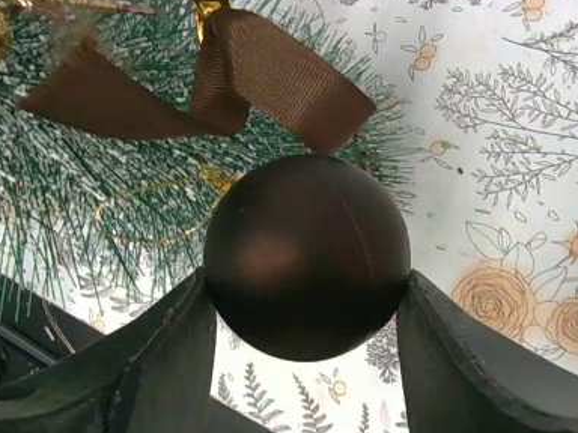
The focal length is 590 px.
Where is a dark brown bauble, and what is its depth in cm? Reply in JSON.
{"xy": [306, 250], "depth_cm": 12.3}
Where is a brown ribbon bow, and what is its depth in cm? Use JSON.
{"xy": [249, 62], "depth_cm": 14.8}
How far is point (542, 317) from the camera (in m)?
0.28
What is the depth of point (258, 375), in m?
0.34
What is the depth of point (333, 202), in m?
0.13
